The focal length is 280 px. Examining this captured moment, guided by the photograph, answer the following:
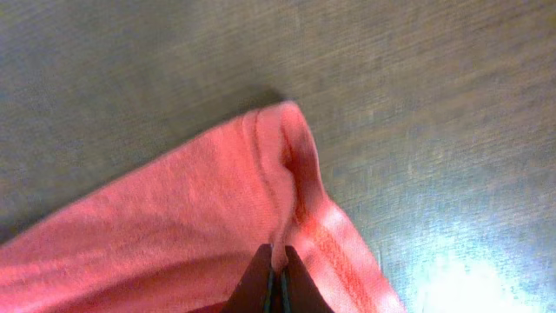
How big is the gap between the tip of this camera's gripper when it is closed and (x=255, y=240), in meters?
0.018

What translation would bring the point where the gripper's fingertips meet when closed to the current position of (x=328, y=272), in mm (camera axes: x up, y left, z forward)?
(-10, -21, 13)

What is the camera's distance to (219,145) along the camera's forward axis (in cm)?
11.2

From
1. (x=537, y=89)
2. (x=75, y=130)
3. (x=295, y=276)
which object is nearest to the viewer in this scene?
(x=295, y=276)

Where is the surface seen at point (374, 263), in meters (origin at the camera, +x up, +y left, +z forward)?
(-0.041, -0.038, 0.107)

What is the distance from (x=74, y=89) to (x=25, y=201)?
2.14 inches

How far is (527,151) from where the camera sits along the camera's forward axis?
100mm

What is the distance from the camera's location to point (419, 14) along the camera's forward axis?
4.07 inches

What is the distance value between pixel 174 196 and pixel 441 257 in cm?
10.6

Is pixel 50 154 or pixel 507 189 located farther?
pixel 50 154

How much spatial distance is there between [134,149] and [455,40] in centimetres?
13.2

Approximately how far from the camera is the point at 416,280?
0.105m

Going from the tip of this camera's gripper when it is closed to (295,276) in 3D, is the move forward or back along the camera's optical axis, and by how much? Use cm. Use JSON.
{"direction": "back", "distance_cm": 2.5}

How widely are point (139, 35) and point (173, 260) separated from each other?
94 mm

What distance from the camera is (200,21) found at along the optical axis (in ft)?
0.369

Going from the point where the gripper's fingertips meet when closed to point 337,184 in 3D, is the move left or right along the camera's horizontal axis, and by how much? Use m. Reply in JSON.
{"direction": "right", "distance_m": 0.024}

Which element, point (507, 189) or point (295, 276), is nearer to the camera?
point (295, 276)

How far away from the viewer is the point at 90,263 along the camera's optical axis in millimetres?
121

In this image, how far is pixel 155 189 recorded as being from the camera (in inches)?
4.57

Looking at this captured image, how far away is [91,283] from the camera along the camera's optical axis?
12.2 centimetres

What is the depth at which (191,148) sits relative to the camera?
0.114m

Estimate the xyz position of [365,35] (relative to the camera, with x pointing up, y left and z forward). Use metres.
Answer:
(0.045, -0.034, 0.106)

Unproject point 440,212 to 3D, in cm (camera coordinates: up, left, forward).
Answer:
(-2.1, -6.1, 10.4)

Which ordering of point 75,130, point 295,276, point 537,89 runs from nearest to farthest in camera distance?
point 295,276
point 537,89
point 75,130

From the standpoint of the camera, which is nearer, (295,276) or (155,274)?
(295,276)
